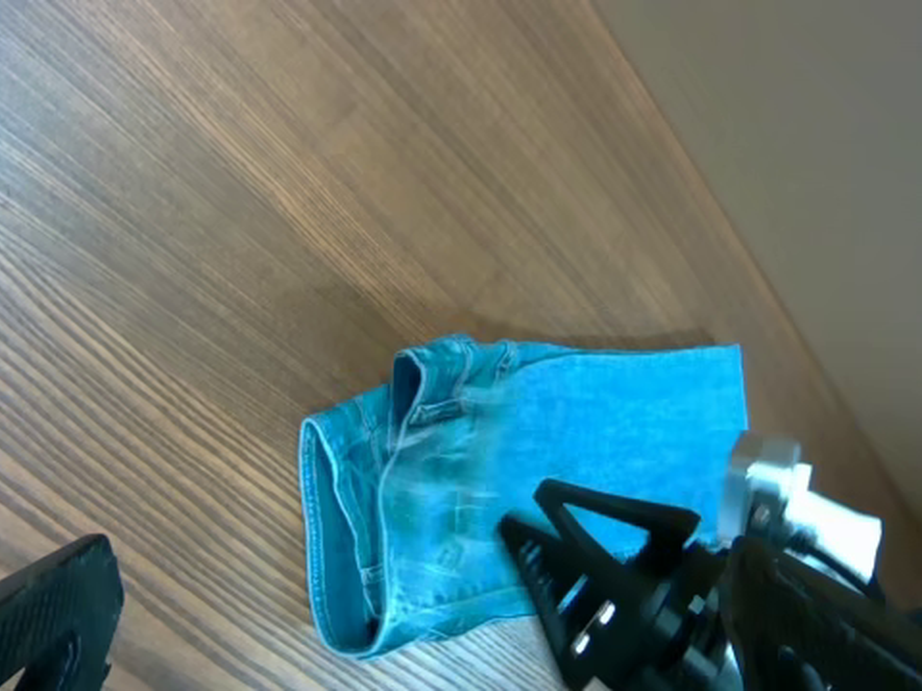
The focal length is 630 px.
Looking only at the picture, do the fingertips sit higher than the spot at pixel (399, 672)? yes
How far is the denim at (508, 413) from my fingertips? 38.3 centimetres
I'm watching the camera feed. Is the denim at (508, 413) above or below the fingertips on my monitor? above
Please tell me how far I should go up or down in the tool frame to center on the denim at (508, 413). 18.1 centimetres down
